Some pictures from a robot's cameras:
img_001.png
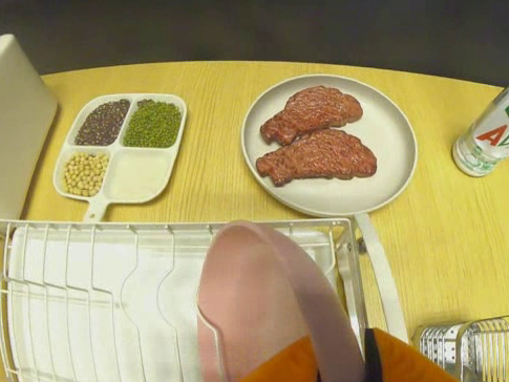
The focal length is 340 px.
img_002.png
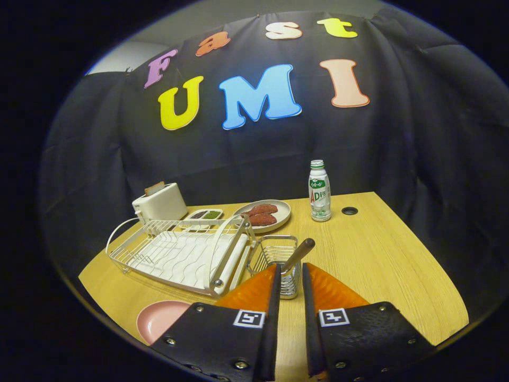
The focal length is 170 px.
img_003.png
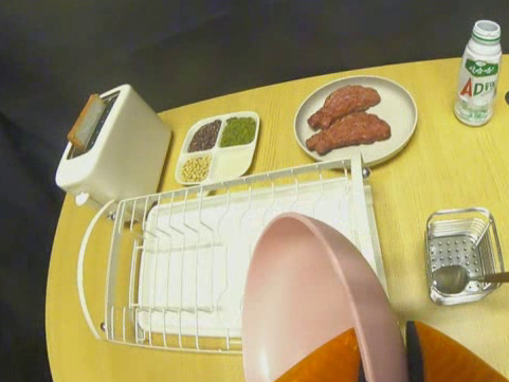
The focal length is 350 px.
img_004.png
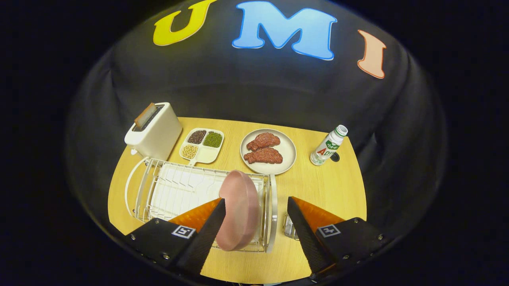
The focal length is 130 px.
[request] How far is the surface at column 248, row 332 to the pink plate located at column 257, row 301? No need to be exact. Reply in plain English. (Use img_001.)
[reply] distance from the surface at column 248, row 332 to the pink plate located at column 257, row 301 is roughly 3 cm
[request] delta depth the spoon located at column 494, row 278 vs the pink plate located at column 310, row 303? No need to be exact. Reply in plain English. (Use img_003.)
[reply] Depth-wise, the spoon located at column 494, row 278 exceeds the pink plate located at column 310, row 303 by 4 cm.
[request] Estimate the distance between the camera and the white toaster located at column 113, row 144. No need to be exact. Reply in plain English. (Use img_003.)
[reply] The scene depth at the white toaster located at column 113, row 144 is 52 cm.
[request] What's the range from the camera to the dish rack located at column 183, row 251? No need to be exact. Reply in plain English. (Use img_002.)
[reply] The dish rack located at column 183, row 251 is at a depth of 43 cm.
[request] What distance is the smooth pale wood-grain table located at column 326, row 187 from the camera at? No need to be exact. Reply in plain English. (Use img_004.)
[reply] The photo places the smooth pale wood-grain table located at column 326, row 187 at a depth of 36 cm.
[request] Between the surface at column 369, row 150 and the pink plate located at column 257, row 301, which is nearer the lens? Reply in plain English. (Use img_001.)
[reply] In the depth comparison of the pink plate located at column 257, row 301 and the surface at column 369, row 150, the closer one is the pink plate located at column 257, row 301.
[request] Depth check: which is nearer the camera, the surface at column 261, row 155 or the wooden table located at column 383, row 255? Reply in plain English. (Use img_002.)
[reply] Checking the surface at column 261, row 155 against the wooden table located at column 383, row 255, the one with less depth is the wooden table located at column 383, row 255.
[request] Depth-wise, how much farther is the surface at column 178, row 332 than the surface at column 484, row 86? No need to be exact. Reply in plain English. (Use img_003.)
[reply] How much farther the surface at column 178, row 332 is than the surface at column 484, row 86 from the camera: 10 cm.
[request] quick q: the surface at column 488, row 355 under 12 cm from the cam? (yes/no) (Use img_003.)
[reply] no
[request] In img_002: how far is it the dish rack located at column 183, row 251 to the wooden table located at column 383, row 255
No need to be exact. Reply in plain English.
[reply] distance from the dish rack located at column 183, row 251 to the wooden table located at column 383, row 255 is roughly 49 cm
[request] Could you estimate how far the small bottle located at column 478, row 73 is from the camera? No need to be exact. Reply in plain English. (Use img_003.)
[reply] Relative to the camera, the small bottle located at column 478, row 73 sits at a depth of 34 cm.
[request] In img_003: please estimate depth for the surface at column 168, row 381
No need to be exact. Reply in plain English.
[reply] The camera's distance to the surface at column 168, row 381 comes out to 42 cm.
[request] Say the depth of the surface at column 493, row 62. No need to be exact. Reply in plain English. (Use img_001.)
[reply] The camera is separated from the surface at column 493, row 62 by 41 cm.
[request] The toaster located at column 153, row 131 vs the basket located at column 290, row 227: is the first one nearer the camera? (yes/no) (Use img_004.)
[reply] no
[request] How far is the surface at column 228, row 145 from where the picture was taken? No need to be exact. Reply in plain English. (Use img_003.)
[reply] The surface at column 228, row 145 lies at roughly 58 cm from the camera.
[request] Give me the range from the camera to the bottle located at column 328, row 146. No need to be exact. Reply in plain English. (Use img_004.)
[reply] From the look of it, the bottle located at column 328, row 146 is 33 cm from the camera.
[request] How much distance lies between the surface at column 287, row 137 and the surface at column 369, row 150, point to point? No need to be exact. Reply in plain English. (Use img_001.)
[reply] The distance of the surface at column 287, row 137 from the surface at column 369, row 150 is about 9 cm.
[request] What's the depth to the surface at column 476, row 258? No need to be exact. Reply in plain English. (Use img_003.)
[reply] Seen from the camera, the surface at column 476, row 258 lies at a depth of 32 cm.
